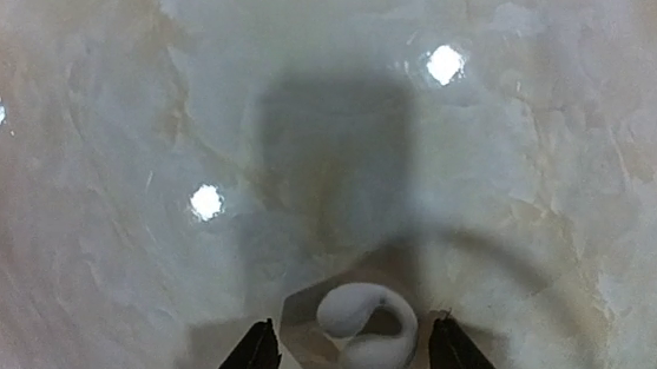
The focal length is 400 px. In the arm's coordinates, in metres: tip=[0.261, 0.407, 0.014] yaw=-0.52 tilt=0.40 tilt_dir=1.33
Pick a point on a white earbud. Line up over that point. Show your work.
White earbud: pixel (374, 358)
Spot straight below the gripper: (353, 340)
Offset right in the image ≈ 0.005 m
Offset up in the image ≈ -0.001 m
Image right, in the arm's axes = (cos(yaw), sin(yaw)) = (cos(-0.52), sin(-0.52)) = (0.868, -0.497)
Image up, in the arm's axes = (-sin(yaw), cos(yaw)) = (0.497, 0.868)
Move = offset right * image right + offset up * image up = 0.005 * (0.868, -0.497) + (-0.001) * (0.497, 0.868) = (0.004, -0.003) m
Target = tip + move = (0.261, 0.407) + (0.004, -0.003) = (0.265, 0.404) m
Length of the move = sqrt(0.004^2 + (-0.003)^2) = 0.005 m
Lined up before the move (within 0.02 m)? 0.005 < 0.02, so yes
